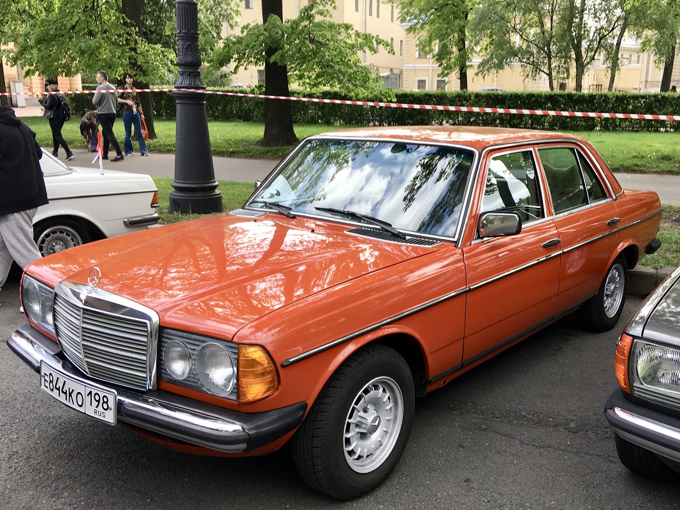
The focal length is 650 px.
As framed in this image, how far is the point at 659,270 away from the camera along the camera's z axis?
6.18 meters

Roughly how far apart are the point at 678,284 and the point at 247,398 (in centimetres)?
215

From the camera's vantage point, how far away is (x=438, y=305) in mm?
3358

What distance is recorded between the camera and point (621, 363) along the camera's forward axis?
9.41 feet

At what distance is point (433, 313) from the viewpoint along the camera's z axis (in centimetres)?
334

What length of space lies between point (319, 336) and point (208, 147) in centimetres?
637

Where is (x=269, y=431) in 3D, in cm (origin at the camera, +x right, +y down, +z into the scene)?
(-28, 70, 259)

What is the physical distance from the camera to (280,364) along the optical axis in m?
2.60

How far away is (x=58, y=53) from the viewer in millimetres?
16880

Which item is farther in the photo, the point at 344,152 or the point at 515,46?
the point at 515,46

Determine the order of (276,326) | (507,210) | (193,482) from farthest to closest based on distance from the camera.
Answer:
1. (507,210)
2. (193,482)
3. (276,326)

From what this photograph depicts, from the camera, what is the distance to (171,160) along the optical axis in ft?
49.7

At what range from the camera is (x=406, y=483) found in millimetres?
3190

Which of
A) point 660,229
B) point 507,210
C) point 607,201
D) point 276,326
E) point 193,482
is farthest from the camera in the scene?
point 660,229

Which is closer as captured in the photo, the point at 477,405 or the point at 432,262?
the point at 432,262

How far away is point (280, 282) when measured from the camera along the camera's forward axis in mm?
2980

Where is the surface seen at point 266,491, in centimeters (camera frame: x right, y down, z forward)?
(-35, 112, 311)

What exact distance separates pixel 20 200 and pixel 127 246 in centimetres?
226

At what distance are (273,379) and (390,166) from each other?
6.10 feet

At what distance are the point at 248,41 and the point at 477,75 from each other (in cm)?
1904

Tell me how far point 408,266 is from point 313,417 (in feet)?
3.02

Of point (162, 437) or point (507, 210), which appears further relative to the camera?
point (507, 210)

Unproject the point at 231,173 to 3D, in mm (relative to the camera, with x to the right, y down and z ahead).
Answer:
(-2211, -1648, 13254)
